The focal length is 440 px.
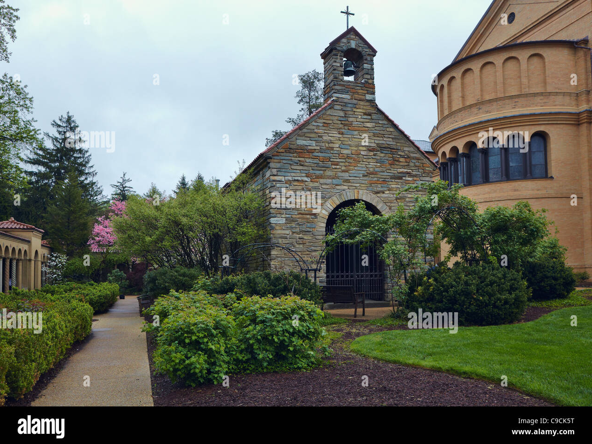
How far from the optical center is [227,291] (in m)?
10.7

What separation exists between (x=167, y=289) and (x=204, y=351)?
24.6ft

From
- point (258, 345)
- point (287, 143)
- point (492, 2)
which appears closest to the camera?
point (258, 345)

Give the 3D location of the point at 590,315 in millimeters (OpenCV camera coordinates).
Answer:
(6937, 2207, 10399)

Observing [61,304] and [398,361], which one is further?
[61,304]

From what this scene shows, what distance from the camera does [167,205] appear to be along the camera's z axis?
14406mm

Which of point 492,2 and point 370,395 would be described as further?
point 492,2

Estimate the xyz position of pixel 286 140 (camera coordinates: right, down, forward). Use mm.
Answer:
(-308, -2513, 13648)

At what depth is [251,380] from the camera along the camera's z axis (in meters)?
5.72

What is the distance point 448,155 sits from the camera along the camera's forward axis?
26.3m

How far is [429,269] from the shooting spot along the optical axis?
1103 centimetres

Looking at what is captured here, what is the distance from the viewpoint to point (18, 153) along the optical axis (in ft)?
70.4

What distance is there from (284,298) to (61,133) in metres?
46.2

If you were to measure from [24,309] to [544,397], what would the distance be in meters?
8.31

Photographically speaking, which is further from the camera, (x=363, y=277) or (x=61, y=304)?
(x=363, y=277)

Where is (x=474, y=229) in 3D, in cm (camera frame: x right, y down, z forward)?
(485, 20, 1195)

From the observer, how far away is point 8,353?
16.0ft

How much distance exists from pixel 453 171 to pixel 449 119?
3043mm

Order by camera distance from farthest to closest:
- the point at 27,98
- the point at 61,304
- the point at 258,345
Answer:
the point at 27,98 > the point at 61,304 > the point at 258,345

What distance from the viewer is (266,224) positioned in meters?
13.5

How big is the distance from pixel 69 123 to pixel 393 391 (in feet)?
163

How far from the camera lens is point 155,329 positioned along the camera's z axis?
23.4 feet
